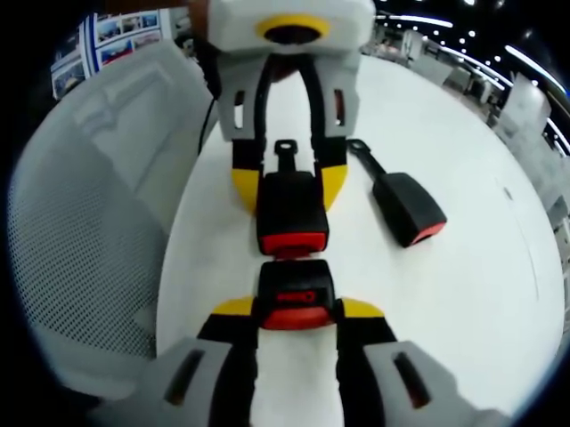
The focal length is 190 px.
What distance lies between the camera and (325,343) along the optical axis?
10.9cm

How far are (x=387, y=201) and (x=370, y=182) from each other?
0.138ft

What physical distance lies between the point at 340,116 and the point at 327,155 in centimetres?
3.0

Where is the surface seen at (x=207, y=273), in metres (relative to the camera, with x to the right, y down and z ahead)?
(-0.066, 0.045, 0.137)

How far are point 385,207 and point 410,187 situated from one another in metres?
0.034

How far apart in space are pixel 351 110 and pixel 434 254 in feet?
0.496

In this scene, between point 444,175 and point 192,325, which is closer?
point 192,325

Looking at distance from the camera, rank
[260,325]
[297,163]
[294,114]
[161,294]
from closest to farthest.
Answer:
[260,325] → [161,294] → [297,163] → [294,114]

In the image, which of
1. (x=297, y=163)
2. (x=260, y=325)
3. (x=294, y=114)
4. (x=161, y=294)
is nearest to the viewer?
(x=260, y=325)

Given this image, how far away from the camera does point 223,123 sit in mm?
107

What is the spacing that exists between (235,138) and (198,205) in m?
0.091

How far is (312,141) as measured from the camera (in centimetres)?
13.0

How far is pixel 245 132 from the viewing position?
112 mm

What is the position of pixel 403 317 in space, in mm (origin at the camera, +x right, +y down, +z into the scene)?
(90, 79, 115)

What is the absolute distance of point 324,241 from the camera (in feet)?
0.423

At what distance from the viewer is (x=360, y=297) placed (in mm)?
127

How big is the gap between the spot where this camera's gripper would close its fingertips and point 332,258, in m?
0.046

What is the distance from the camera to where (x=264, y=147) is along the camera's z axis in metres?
0.134

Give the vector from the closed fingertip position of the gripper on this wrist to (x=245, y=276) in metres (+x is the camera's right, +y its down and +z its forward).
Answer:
(-0.039, -0.017, 0.011)

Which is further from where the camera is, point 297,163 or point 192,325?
point 297,163

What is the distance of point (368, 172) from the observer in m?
0.201

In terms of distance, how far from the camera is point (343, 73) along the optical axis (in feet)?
0.293

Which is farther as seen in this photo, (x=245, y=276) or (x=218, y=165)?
(x=218, y=165)

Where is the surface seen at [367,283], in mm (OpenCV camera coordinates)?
(60, 51, 133)

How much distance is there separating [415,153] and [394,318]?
239mm

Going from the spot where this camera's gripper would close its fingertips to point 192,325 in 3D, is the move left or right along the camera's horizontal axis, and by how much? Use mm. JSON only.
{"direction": "left", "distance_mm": 78}

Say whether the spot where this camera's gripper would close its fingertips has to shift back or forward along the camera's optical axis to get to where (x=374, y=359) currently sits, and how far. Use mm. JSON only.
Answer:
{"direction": "back", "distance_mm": 79}
